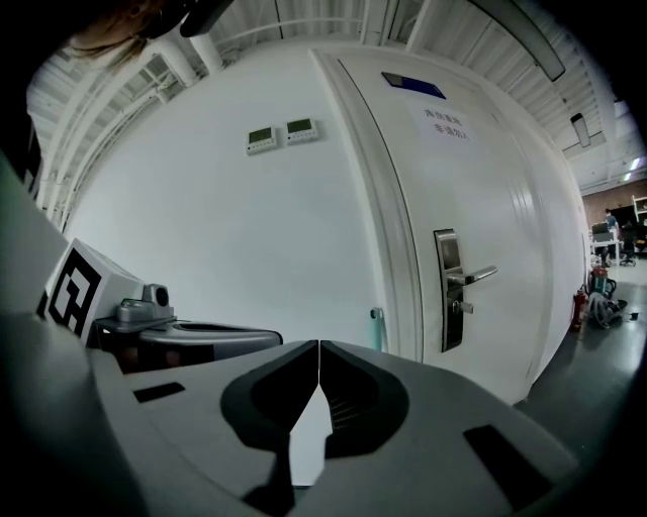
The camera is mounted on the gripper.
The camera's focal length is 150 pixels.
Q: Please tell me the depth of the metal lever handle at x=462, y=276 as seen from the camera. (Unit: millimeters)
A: Roughly 304 millimeters
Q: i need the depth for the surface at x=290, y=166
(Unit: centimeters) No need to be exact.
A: Roughly 34 centimeters
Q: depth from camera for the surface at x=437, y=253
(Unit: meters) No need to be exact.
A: Roughly 0.33 meters
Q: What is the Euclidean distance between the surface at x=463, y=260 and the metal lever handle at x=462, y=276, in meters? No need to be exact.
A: Roughly 0.06 meters
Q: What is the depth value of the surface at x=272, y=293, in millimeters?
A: Roughly 329 millimeters
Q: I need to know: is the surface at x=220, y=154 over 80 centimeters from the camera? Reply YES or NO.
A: NO
